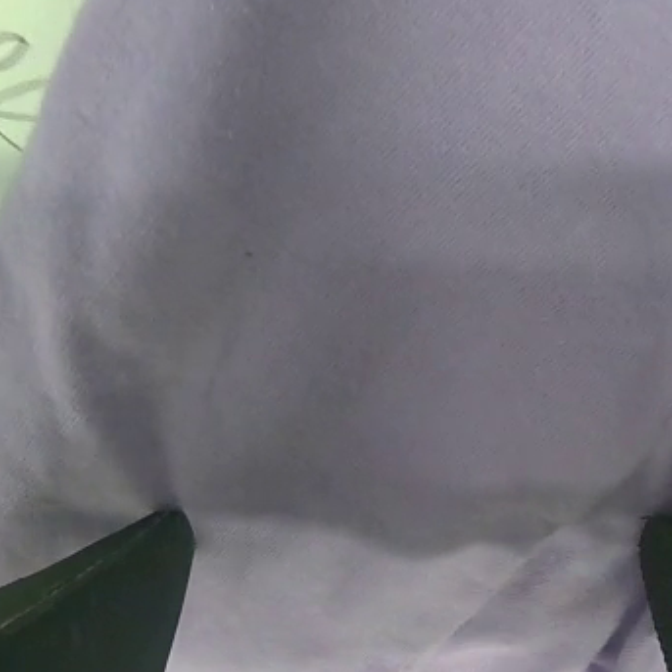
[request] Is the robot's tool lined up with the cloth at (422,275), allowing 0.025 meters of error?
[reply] no
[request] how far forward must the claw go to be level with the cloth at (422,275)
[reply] 0.012 meters
